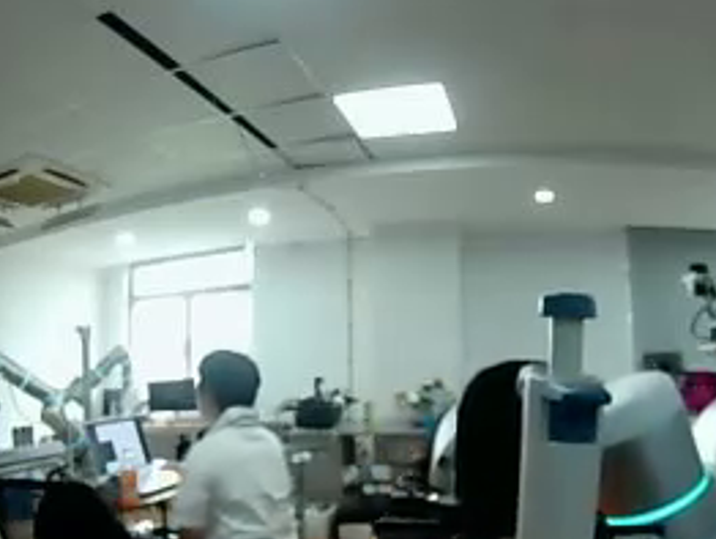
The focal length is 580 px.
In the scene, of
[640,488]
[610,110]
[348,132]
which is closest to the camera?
[640,488]

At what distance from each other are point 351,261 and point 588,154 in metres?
2.518

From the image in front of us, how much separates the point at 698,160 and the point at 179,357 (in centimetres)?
496.2

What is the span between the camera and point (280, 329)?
18.058 feet

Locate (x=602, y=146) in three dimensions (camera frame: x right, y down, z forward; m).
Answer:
(1.593, -0.896, 3.617)

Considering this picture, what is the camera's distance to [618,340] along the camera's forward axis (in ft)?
16.295

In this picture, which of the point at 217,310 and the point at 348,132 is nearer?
the point at 348,132

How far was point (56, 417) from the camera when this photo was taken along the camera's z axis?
8.138 ft

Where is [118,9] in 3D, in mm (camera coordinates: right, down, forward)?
(-962, -1118, 2079)

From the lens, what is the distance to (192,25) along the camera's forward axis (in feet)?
7.559

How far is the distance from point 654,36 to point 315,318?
3.940 meters

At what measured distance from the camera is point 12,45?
2.119 meters

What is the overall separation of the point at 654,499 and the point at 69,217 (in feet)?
16.380

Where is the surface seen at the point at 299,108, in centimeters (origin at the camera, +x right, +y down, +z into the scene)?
(-33.2, -92.5, 320.1)

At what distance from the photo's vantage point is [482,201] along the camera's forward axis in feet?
15.198

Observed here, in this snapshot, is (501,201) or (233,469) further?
(501,201)

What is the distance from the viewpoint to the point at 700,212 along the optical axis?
4.429 meters

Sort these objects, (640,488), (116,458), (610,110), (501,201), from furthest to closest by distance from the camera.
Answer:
(501,201) > (610,110) > (116,458) > (640,488)

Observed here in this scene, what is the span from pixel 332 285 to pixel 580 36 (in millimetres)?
3545

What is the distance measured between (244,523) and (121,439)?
2.651 ft

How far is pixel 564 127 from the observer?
339.8 cm

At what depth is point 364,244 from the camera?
548.2 cm

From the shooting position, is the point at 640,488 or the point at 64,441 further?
the point at 64,441
